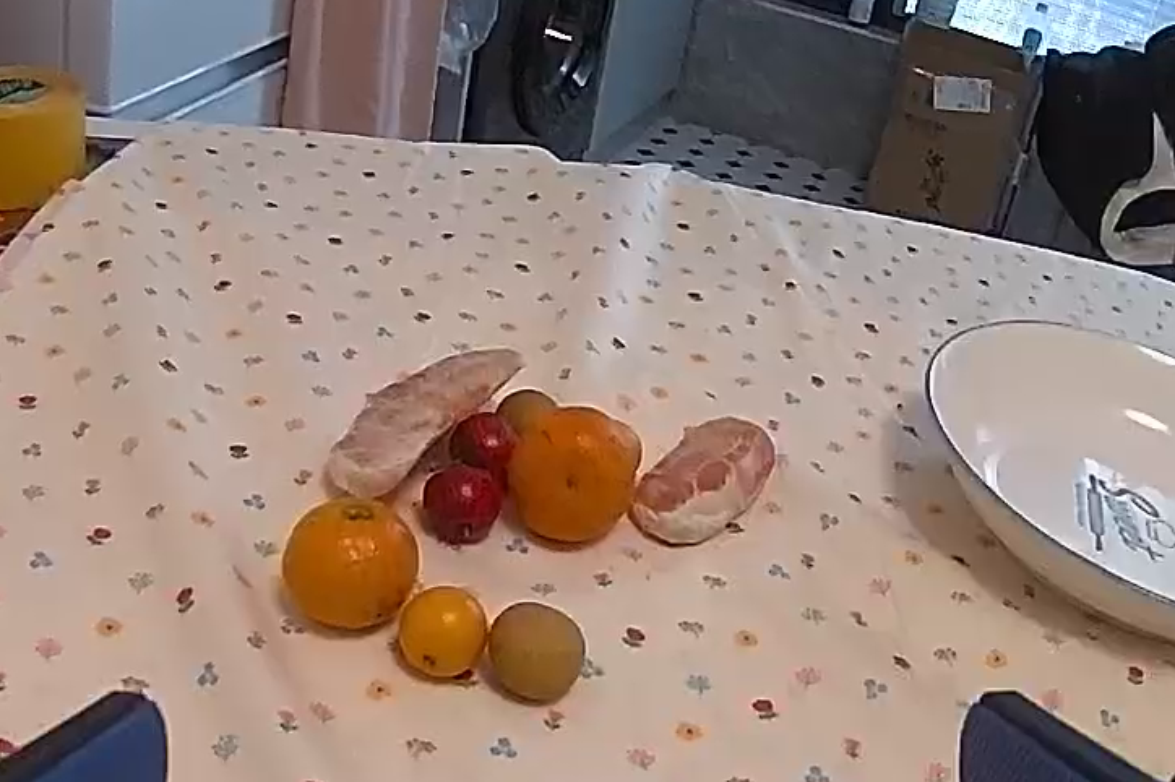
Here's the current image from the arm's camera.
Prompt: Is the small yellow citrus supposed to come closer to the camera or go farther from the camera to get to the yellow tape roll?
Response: farther

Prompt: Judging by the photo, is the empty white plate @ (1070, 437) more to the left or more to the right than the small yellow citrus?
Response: right

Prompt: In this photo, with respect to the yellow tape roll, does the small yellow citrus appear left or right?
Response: right

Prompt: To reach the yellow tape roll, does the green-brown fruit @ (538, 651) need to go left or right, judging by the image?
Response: left

